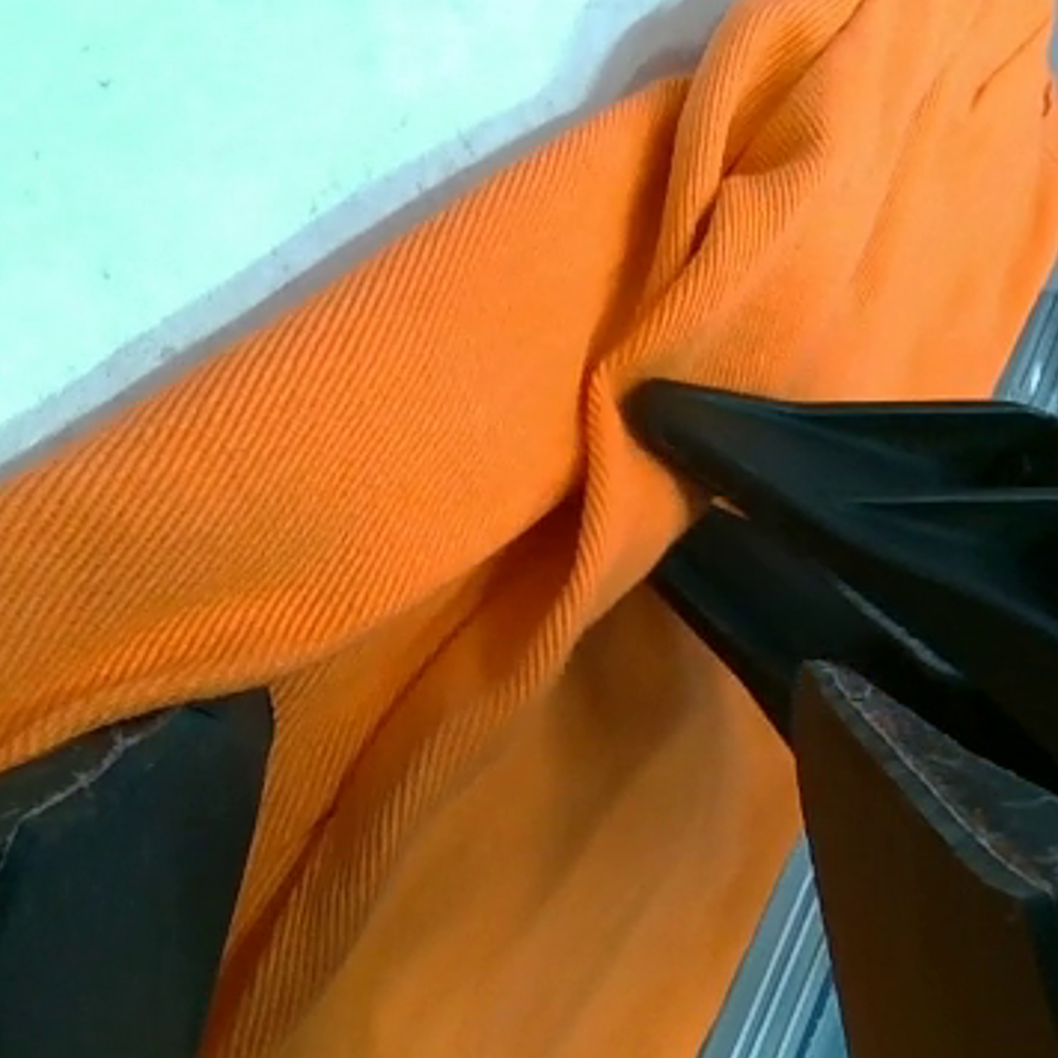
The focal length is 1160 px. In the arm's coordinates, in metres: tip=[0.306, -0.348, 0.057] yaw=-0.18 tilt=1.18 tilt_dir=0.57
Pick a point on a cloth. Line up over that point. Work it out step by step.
Cloth: pixel (393, 512)
Where the gripper would land: (374, 650)
Offset right in the image ≈ -0.004 m
Offset up in the image ≈ 0.021 m
Image right, in the arm's axes = (cos(yaw), sin(yaw)) = (cos(-0.18), sin(-0.18)) = (0.984, -0.179)
Image up, in the arm's axes = (-sin(yaw), cos(yaw)) = (0.179, 0.984)
Move = offset right × image right + offset up × image up = -0.004 × (0.984, -0.179) + 0.021 × (0.179, 0.984) = (0.000, 0.021) m
New position = tip + move = (0.306, -0.348) + (0.000, 0.021) = (0.306, -0.327) m
Distance to move = √(0.000² + 0.021²) = 0.021 m
Lined up before the move (within 0.02 m)? 0.021 ≥ 0.02, so no
